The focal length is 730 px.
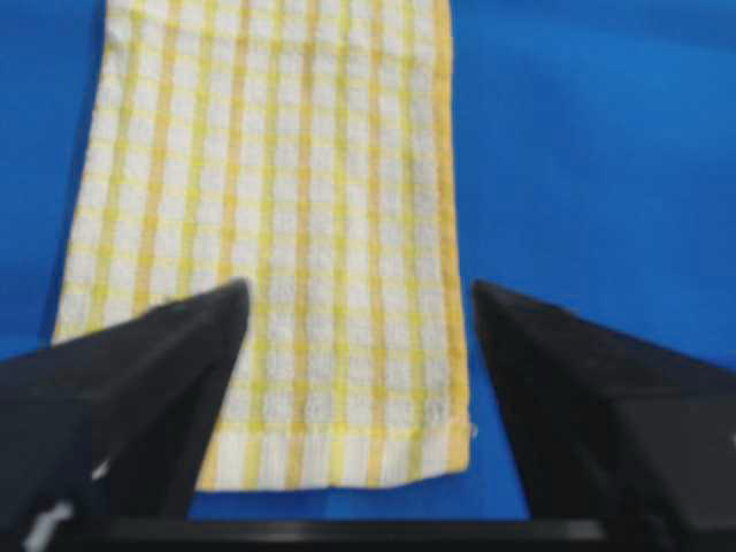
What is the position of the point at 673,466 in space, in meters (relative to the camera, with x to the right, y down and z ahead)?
(0.038, 0.023, 0.087)

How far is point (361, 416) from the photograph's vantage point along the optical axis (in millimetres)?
241

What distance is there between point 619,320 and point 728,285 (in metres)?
0.052

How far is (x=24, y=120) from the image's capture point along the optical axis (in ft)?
0.849

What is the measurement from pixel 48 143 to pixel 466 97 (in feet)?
0.523

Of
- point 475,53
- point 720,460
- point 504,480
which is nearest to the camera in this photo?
point 720,460

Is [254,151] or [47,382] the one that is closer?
[47,382]

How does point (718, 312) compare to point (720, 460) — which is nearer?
point (720, 460)

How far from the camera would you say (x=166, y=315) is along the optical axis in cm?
13.2

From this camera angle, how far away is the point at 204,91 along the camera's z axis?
10.73 inches

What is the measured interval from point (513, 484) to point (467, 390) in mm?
35

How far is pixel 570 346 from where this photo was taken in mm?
113

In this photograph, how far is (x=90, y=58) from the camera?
0.272m

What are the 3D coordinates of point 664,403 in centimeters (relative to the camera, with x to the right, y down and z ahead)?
(3.9, 1.6, 9.1)

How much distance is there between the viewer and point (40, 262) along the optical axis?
0.243 metres

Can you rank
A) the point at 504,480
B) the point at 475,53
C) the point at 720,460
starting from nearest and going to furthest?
1. the point at 720,460
2. the point at 504,480
3. the point at 475,53

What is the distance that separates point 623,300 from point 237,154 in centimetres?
15.4

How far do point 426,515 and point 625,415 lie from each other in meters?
0.161

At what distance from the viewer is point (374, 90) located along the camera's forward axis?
11.21 inches

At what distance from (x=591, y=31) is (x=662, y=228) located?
0.309 ft

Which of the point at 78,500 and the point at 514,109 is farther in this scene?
the point at 514,109

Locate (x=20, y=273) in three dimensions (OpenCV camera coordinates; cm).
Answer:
(-11.0, 0.1, 24.0)

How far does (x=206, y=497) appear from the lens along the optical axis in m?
0.228
